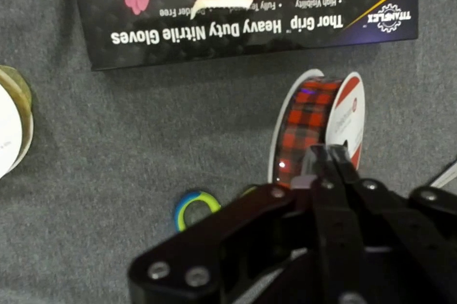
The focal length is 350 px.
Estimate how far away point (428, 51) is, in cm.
34.9
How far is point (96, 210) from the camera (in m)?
0.30
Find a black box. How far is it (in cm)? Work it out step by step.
Pixel: (357, 11)
Edges: (80, 13), (418, 13)
Apparent size = 418 - 80 = 338 px
Physical size ≈ 23.7 cm
Depth = focal length · physical size / apparent size = 350 · 23.7 / 338 = 24.5 cm
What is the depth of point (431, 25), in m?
0.34
